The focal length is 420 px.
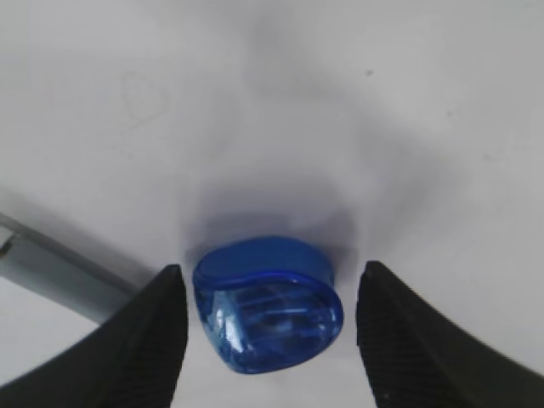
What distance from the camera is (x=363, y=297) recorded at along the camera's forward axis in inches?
4.36

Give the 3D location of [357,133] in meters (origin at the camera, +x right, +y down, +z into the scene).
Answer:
(0.022, -0.014, 0.109)

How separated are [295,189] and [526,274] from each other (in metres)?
0.078

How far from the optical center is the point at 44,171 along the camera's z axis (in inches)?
4.42

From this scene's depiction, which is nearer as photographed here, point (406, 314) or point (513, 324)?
point (406, 314)

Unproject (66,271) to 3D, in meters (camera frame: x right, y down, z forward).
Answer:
(-0.058, 0.023, 0.117)

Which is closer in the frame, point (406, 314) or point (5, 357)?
point (406, 314)

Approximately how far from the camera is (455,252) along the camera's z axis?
0.415ft

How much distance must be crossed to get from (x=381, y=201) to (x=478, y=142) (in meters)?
0.029

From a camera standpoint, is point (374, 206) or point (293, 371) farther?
point (293, 371)

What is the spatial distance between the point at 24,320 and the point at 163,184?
0.225 feet

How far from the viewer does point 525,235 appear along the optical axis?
124 millimetres

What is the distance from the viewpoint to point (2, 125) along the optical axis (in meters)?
0.106

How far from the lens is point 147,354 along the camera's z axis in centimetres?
8.6

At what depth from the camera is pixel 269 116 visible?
0.107 meters

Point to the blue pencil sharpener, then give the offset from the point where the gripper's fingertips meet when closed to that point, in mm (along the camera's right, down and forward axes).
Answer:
[265, 301], offset (-1, 3, -16)

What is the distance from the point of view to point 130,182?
0.374 feet

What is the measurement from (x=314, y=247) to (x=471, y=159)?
4.9 cm
